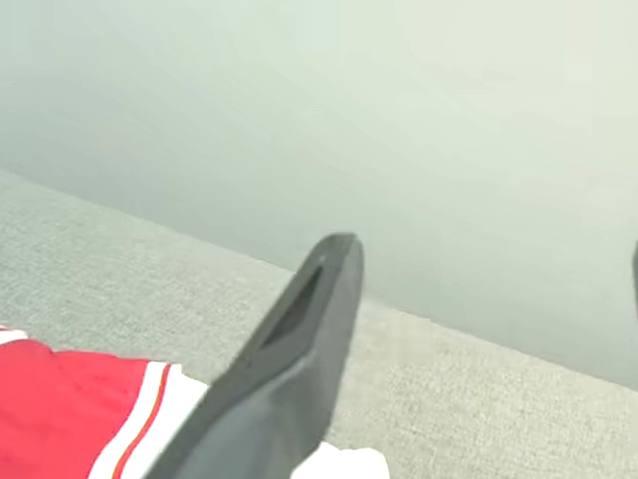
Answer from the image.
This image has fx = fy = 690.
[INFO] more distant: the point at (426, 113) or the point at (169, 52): point at (169, 52)
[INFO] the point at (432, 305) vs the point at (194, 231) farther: point at (194, 231)
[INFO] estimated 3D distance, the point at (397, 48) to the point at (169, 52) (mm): 243
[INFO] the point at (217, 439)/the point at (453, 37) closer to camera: point at (217, 439)
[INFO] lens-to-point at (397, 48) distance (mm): 557
